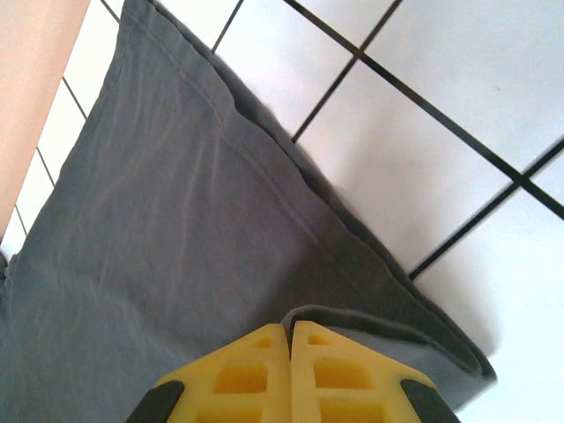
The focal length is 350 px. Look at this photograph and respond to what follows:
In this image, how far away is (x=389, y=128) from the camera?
0.173 metres

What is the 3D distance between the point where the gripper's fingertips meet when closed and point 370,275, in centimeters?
9.6

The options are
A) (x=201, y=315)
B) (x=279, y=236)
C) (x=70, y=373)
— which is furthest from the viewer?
(x=70, y=373)

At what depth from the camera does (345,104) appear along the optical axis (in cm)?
18.8

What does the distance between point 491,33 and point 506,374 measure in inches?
5.68

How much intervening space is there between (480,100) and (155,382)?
299 millimetres

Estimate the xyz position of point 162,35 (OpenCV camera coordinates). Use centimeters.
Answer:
(-9.7, -14.6, 28.1)

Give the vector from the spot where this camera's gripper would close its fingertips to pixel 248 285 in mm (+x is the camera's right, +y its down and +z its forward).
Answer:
(-23, 11, 133)

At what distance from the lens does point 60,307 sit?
38.6cm

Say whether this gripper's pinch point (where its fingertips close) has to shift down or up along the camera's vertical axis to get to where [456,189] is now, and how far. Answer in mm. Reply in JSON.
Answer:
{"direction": "up", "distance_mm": 46}

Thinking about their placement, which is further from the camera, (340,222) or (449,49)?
(340,222)

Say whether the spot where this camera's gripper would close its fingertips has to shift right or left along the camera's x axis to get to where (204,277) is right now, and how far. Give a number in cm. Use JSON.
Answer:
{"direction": "left", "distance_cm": 5.8}

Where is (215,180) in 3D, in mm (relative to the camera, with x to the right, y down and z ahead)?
(-46, -25, 245)

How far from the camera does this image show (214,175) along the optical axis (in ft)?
0.802

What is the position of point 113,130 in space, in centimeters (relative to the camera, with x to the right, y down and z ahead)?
(-15.7, -7.9, 32.3)

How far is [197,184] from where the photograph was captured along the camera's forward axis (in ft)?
0.836

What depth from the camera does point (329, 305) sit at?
0.192 m

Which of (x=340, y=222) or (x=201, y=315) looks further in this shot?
(x=201, y=315)

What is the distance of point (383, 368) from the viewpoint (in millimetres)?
66

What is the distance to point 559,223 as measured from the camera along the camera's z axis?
13.4cm

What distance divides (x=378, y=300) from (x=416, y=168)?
68 mm

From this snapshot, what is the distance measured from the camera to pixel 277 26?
0.703 ft

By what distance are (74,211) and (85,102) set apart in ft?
0.376

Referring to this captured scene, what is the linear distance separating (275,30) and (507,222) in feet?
0.555

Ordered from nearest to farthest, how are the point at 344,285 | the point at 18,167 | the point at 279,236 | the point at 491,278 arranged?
the point at 491,278 < the point at 344,285 < the point at 279,236 < the point at 18,167

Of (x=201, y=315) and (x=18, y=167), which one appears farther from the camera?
(x=18, y=167)
